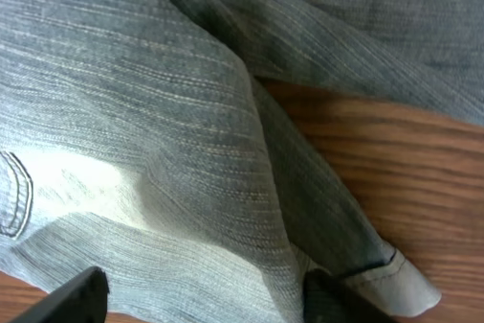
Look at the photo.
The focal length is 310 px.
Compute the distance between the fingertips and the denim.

Roughly 6.8 cm.

